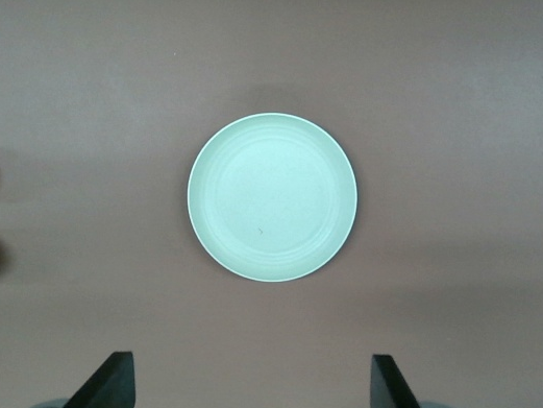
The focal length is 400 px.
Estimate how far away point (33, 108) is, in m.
0.548
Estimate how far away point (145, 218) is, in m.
0.566
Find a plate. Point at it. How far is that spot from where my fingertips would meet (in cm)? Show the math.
Where the fingertips would meet: at (256, 363), depth ≈ 16.4 cm
Plate: at (272, 186), depth ≈ 54.9 cm
Ahead = object depth − fingertip depth = 54.9 − 16.4 = 38.5 cm
Right of the fingertips ≈ -0.3 cm
Down from the fingertips ≈ -10.1 cm
Total distance = √(ahead² + right² + down²) = √(38.5² + (-0.3)² + (-10.1)²) = 39.8 cm
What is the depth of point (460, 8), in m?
0.521
